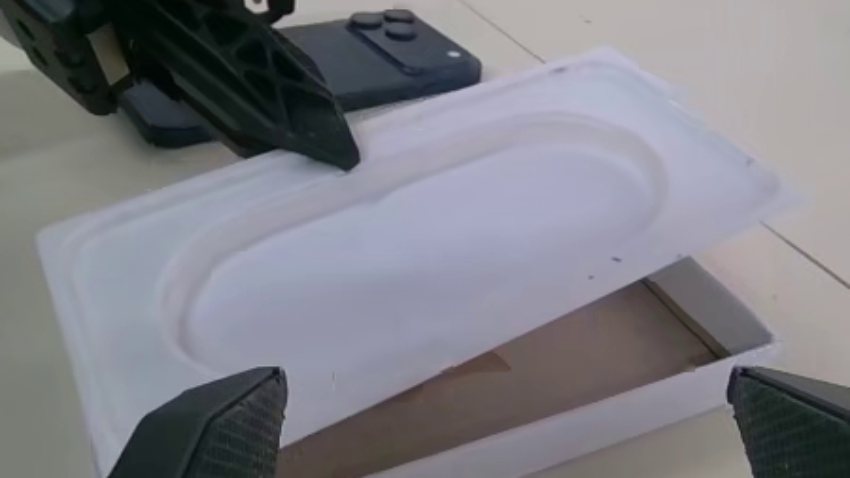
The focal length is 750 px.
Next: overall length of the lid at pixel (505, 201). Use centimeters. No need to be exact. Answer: About 18 cm
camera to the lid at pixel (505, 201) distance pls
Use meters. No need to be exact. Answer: About 0.20 m
